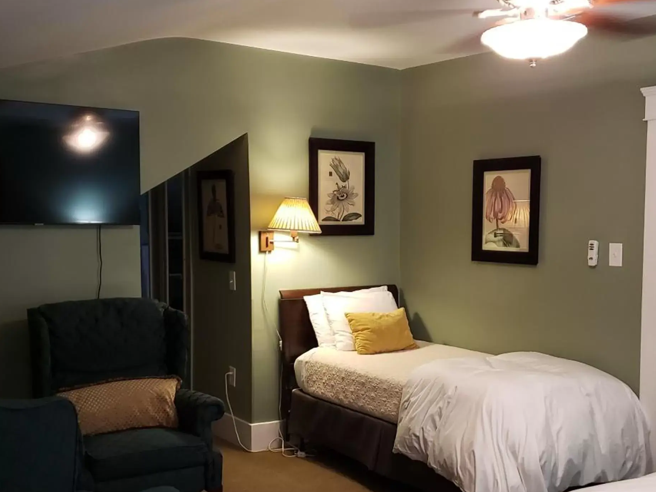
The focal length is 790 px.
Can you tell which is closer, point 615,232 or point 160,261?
point 615,232

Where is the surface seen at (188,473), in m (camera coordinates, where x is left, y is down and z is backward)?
(0.63, 1.04, -3.56)

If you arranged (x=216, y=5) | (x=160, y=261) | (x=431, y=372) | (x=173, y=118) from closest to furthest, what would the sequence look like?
(x=216, y=5), (x=431, y=372), (x=173, y=118), (x=160, y=261)

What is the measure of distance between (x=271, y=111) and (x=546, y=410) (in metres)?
2.55

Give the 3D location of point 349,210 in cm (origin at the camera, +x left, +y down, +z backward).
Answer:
(-15, -24, -527)

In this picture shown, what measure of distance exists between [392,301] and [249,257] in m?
1.00

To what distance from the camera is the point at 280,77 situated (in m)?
5.00

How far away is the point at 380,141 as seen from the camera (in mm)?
5451

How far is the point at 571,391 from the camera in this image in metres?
3.59

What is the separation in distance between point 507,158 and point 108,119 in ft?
7.47

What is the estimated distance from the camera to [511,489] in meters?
3.30

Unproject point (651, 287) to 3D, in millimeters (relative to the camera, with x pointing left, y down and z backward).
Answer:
(-1635, 206, -3873)

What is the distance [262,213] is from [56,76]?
139 centimetres

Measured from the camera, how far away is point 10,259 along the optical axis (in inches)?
164

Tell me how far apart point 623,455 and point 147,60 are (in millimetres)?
3292

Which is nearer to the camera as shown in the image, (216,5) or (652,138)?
(216,5)

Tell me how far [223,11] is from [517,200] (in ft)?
6.79

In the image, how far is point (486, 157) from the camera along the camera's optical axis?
488 cm

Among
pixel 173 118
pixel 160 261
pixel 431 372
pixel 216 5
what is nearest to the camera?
pixel 216 5

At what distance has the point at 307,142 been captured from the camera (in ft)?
16.7

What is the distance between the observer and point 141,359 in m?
4.11

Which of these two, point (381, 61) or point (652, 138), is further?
point (381, 61)

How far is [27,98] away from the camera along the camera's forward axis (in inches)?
164
